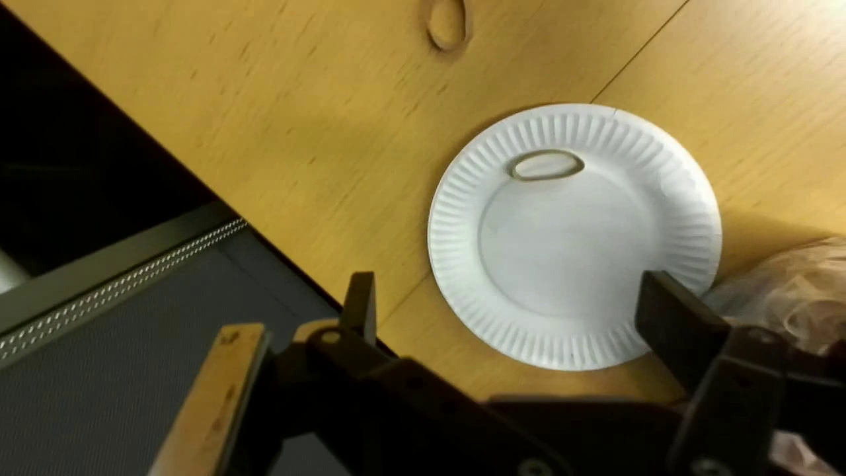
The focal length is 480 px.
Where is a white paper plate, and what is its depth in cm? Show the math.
Location: (568, 245)
Opposite edges: (475, 334), (667, 133)
Span in pixels = √((667 - 475)² + (334 - 133)²) = 278 px
Physical span ≈ 23.3 cm
Depth = focal length × physical span / span in pixels = 480 × 23.3 / 278 = 40.2 cm
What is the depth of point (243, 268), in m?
0.54
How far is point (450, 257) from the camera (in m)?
0.44
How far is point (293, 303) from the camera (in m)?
0.53
